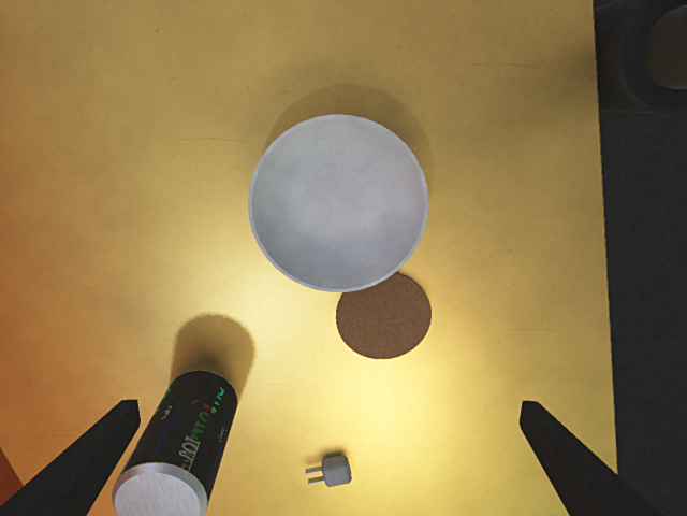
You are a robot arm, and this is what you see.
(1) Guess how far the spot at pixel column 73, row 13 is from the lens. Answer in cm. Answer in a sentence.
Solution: The camera sees the spot at pixel column 73, row 13 at a depth of 32.3 cm.
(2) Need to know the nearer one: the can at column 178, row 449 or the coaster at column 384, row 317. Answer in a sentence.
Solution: The can at column 178, row 449 and the coaster at column 384, row 317 differ in depth, and the closer of them is the can.
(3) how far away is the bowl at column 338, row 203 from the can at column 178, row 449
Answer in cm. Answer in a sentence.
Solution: The can at column 178, row 449 and the bowl at column 338, row 203 are 21.8 cm apart.
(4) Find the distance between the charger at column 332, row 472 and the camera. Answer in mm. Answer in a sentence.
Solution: Along the camera's viewing axis, the charger at column 332, row 472 is 442 mm out.
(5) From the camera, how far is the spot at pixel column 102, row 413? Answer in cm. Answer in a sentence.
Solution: The depth of the spot at pixel column 102, row 413 is 43.1 cm.
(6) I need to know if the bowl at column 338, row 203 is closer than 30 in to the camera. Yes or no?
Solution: Yes
